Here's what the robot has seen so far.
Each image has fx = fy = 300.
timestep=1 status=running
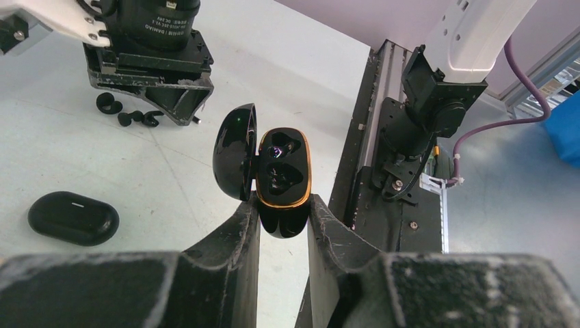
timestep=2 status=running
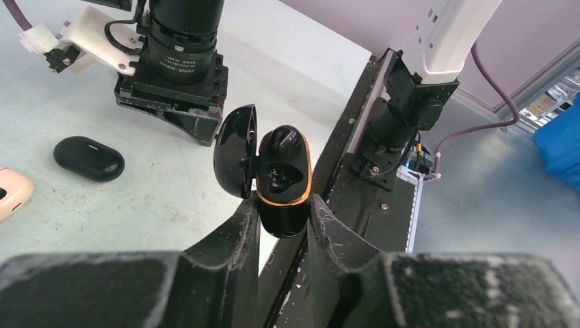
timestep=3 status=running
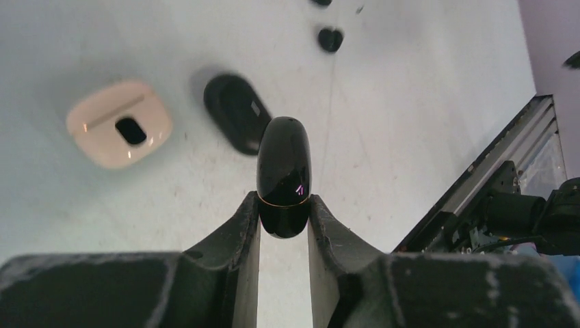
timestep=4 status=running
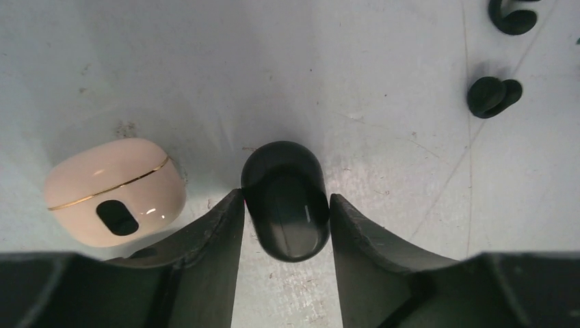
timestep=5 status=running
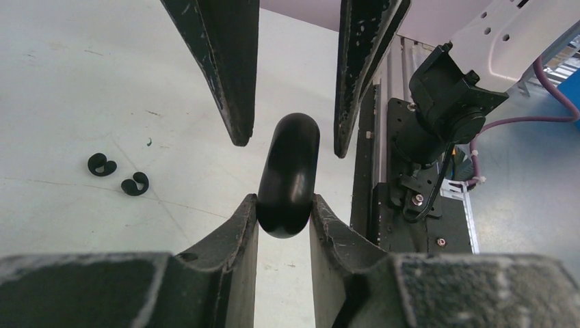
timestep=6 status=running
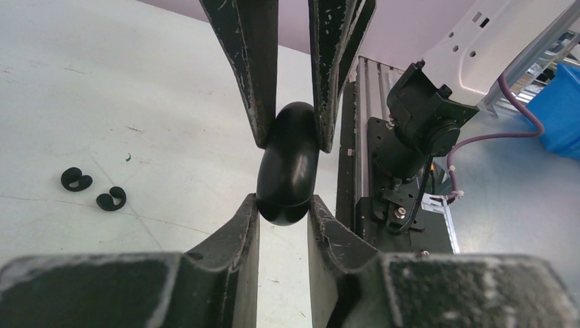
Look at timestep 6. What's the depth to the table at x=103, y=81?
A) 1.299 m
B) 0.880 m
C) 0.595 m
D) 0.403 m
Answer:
D
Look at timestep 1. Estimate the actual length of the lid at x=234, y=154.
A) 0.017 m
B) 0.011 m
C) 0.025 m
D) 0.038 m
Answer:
D
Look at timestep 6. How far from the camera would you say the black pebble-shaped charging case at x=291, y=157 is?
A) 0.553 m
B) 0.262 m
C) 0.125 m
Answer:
C
